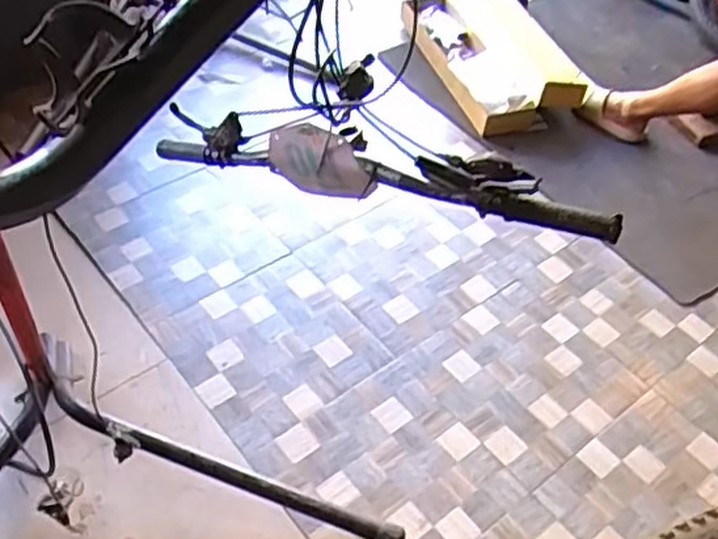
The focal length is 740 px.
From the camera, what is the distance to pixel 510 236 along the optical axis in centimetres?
186.9

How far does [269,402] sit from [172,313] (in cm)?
32.5

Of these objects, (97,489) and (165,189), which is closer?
(97,489)

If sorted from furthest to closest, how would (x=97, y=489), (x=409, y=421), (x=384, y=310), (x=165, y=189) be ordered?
1. (x=165, y=189)
2. (x=384, y=310)
3. (x=409, y=421)
4. (x=97, y=489)

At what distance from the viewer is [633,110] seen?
2026 millimetres

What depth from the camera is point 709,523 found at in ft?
2.32

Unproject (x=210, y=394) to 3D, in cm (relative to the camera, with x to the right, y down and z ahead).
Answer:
(-30.8, 25.9, 153.8)

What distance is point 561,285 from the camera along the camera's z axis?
5.779ft

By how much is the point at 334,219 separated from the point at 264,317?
1.071ft

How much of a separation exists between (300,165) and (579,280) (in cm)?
99.0

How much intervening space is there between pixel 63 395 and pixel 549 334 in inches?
40.51

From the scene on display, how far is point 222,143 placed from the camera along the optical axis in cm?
109.3

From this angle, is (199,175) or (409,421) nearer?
(409,421)

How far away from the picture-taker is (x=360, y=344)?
64.14 inches

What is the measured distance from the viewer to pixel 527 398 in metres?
1.57

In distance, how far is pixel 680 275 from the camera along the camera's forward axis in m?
1.82

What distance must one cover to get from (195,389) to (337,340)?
0.32 metres

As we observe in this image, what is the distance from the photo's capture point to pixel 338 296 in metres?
1.72

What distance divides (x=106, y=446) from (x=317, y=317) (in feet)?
1.71

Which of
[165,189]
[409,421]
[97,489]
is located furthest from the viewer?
[165,189]

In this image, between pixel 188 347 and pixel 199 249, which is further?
pixel 199 249

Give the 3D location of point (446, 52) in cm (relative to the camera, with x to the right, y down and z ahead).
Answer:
(26.7, -66.5, 227.6)

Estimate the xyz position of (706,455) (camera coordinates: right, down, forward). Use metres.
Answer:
(0.699, 0.375, 1.493)
